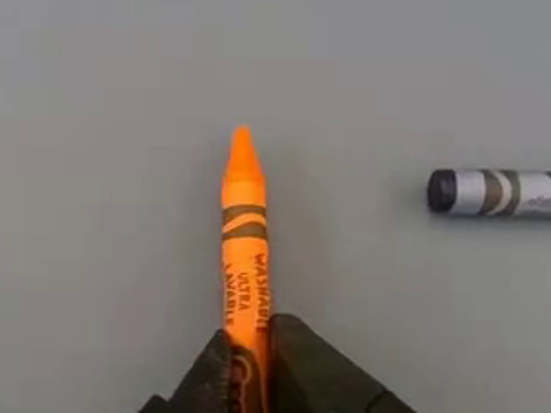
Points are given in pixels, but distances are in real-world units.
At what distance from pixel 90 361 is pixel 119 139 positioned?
3.7 centimetres

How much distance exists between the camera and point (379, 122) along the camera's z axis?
104mm

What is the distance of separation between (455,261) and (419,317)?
0.036 feet

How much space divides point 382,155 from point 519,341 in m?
0.036

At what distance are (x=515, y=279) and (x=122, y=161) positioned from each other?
2.58 inches

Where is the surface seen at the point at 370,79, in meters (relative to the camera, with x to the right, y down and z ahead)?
(0.015, -0.022, 0.106)

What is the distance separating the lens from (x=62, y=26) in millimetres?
103

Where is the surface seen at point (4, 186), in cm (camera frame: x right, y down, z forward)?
(-4.6, -0.4, 9.4)

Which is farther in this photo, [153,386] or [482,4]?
[482,4]

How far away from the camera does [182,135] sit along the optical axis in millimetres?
100

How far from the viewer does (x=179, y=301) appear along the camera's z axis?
0.092 metres

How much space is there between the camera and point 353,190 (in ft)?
0.330

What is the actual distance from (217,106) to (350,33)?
0.088 ft

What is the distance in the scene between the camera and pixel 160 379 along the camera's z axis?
0.088m

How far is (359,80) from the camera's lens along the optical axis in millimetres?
106

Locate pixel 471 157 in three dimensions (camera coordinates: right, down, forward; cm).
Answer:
(3.1, -0.8, 10.4)

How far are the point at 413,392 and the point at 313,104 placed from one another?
4.9cm

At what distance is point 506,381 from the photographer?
95mm

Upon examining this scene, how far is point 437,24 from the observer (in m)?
0.111
